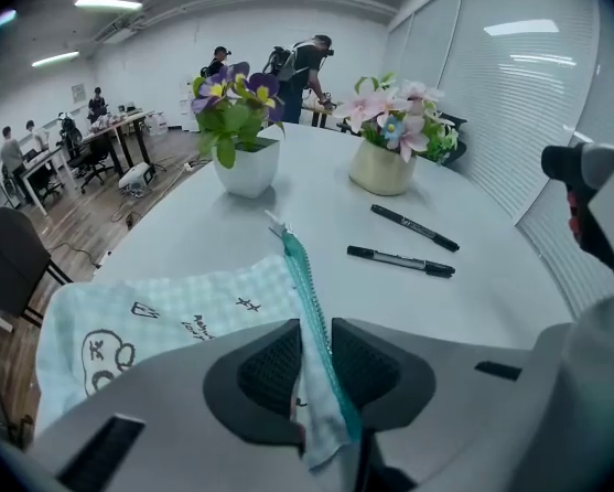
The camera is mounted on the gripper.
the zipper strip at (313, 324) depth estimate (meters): 0.116
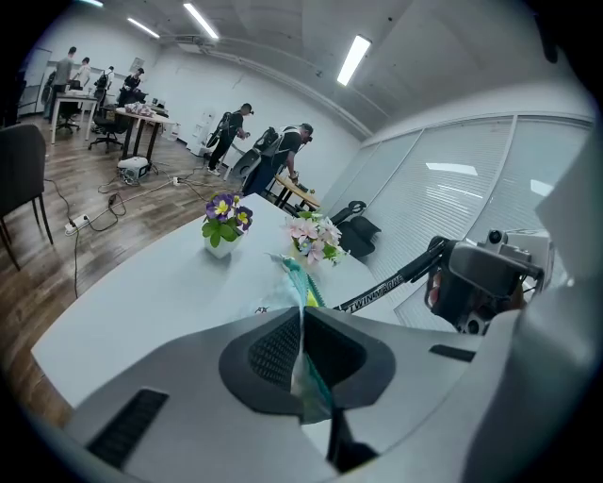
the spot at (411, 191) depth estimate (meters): 1.019
